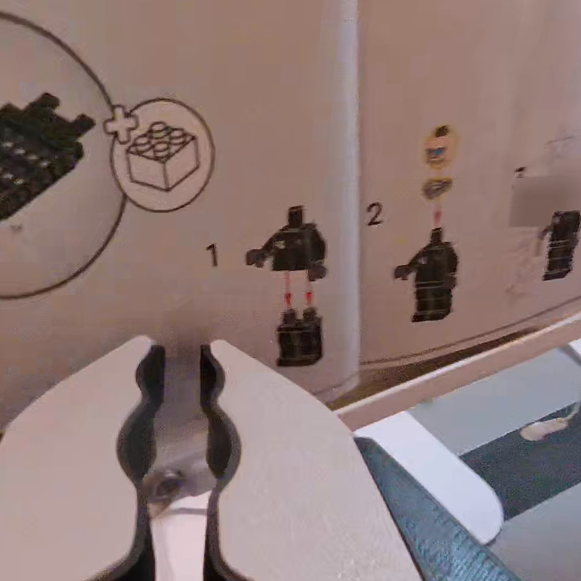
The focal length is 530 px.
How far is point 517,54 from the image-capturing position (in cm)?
17.7

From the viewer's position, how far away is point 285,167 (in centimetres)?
14.3

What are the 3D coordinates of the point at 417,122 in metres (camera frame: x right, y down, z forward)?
(0.031, -0.043, 0.163)

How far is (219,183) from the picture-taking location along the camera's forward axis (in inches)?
5.31

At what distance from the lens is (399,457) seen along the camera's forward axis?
35.2 centimetres

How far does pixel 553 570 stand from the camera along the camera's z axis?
1.002ft

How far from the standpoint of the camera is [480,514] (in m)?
0.33

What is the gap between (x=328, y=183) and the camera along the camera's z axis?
151 millimetres

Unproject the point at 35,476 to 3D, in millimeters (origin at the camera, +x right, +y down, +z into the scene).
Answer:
(-40, 29, 74)

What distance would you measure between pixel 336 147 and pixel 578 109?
90 mm

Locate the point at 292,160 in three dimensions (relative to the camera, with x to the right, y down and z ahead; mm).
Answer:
(-1, -31, 144)

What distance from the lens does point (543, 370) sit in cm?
43.9

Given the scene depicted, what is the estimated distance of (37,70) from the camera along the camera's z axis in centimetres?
10.9
